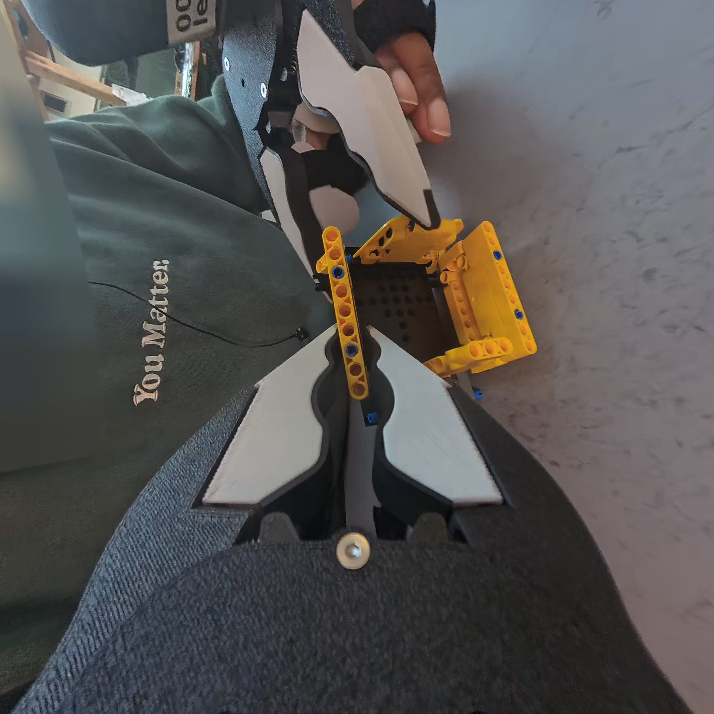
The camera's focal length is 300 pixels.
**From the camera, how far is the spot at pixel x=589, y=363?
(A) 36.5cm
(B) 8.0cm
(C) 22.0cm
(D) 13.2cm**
D

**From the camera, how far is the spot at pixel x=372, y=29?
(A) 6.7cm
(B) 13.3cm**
B

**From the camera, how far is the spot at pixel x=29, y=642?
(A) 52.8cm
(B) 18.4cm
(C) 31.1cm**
B

